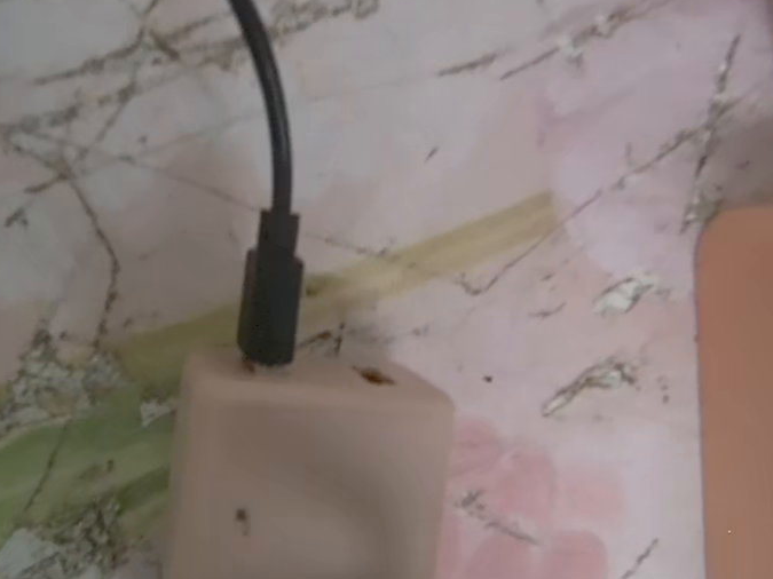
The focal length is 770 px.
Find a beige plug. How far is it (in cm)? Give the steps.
Pixel: (308, 445)
Endpoints: (164, 542), (433, 568)
Span in pixels = √((433 - 164)² + (568 - 542)²) = 270 px
True span ≈ 3.9 cm
Depth = focal length × true span / span in pixels = 770 × 3.9 / 270 = 11.1 cm
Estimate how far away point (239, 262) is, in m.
0.130
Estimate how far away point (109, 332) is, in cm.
12.5
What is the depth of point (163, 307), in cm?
12.7
